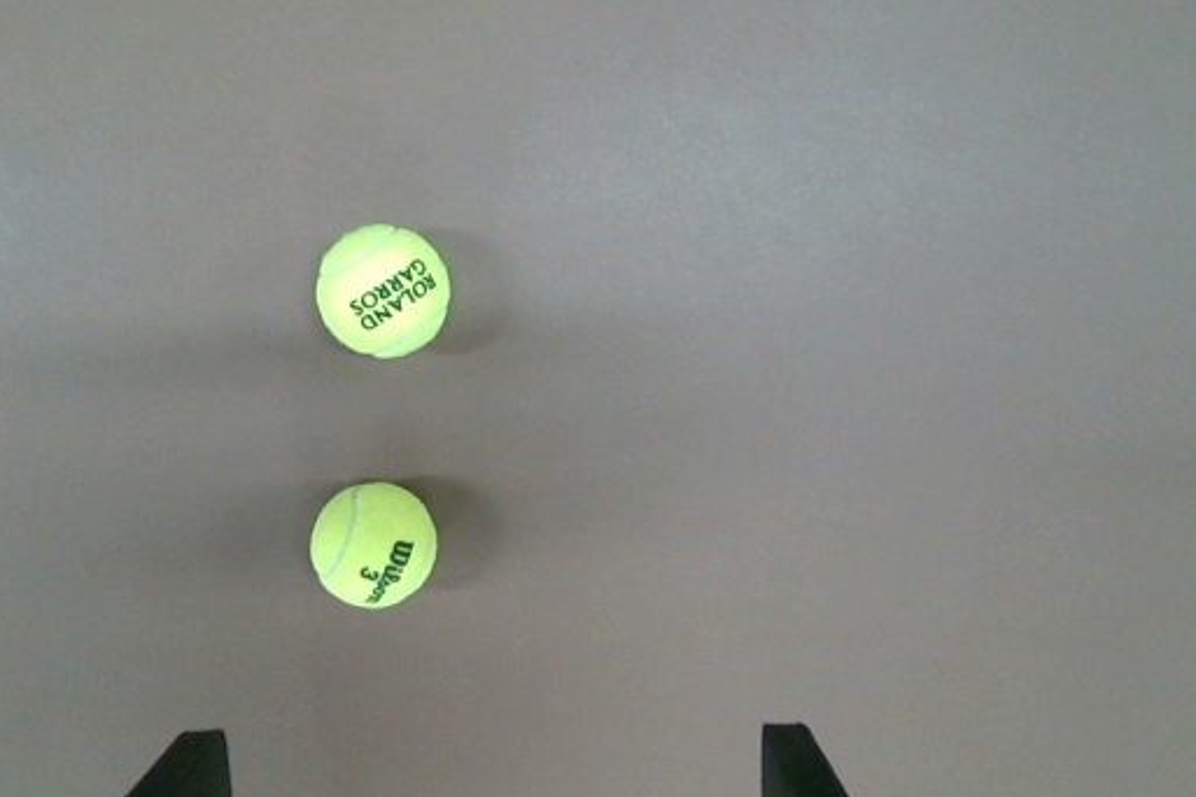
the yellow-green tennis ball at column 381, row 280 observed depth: 44cm
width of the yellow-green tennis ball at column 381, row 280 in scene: 7cm
